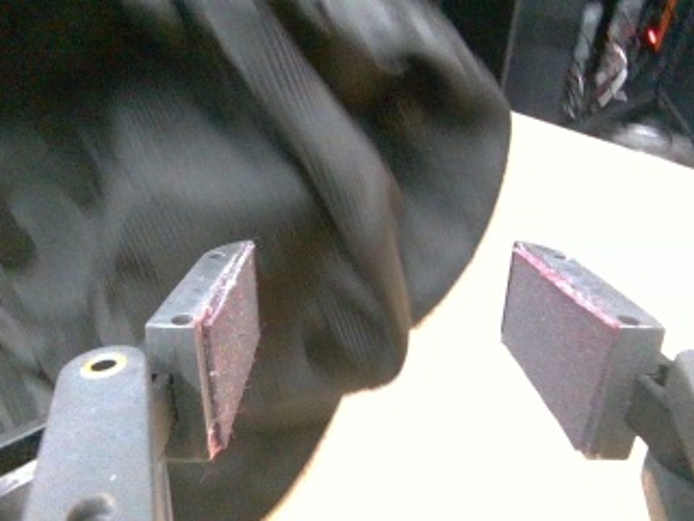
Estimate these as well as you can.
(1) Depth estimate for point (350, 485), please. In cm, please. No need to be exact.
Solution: I'd estimate 24 cm.
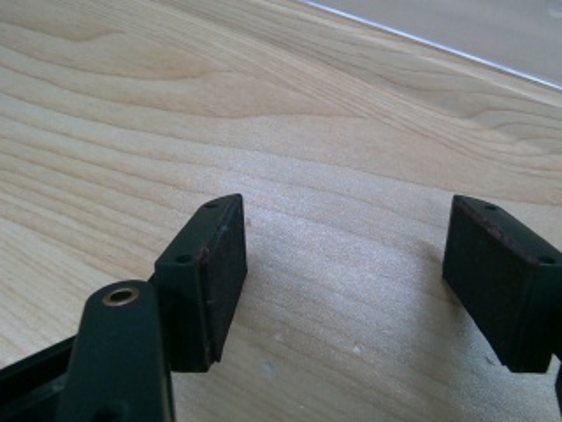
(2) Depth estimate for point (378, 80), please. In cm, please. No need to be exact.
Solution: I'd estimate 15 cm.
